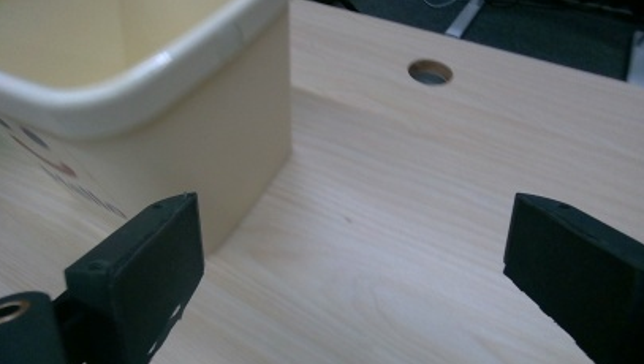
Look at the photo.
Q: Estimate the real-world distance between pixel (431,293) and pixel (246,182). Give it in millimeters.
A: 148
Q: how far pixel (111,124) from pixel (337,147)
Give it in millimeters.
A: 206
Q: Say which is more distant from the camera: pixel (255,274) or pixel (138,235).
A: pixel (255,274)
